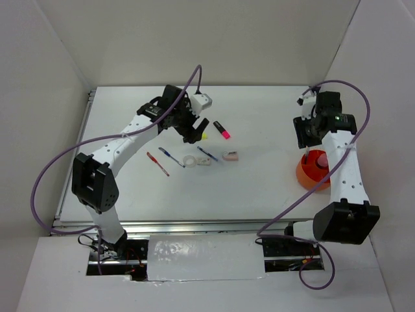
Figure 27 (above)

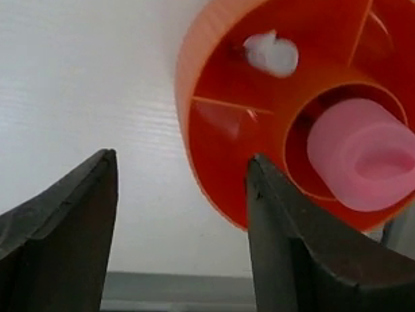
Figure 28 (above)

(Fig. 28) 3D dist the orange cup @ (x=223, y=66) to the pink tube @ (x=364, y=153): 11 cm
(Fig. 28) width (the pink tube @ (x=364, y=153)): 4 cm
